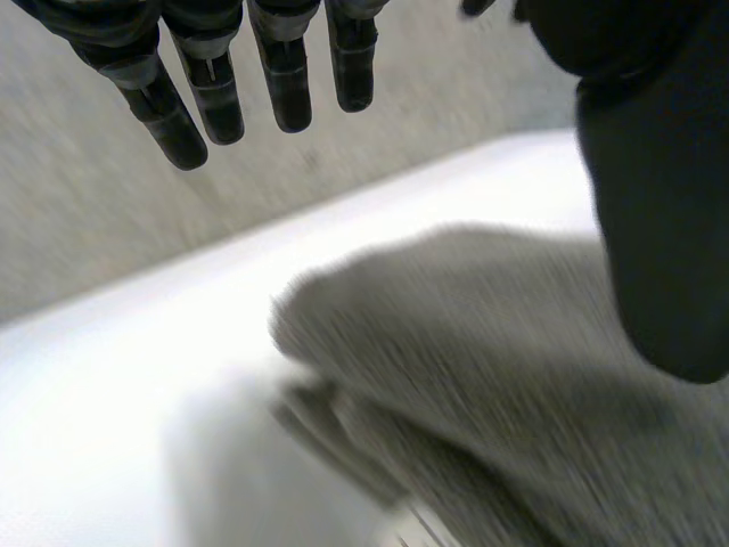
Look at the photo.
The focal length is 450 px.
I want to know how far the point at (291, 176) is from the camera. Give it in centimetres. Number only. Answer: 69.7
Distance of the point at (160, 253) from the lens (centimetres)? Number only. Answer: 61.5
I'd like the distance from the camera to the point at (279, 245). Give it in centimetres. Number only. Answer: 49.7
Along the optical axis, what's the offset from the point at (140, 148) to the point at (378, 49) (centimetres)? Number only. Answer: 15.1
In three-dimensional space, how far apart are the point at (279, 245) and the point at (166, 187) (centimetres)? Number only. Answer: 22.3
